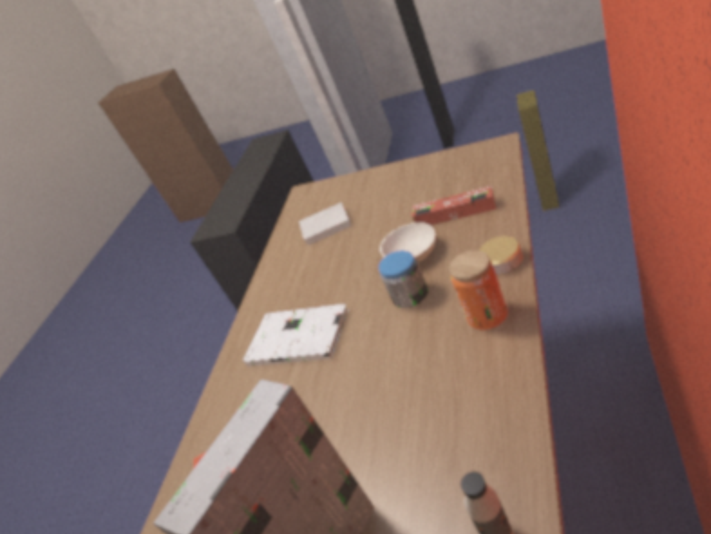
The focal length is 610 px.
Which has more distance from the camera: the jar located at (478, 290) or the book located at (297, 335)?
book
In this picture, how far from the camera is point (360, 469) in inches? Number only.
38.1
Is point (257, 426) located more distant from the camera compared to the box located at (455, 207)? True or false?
False.
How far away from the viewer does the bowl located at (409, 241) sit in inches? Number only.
53.9
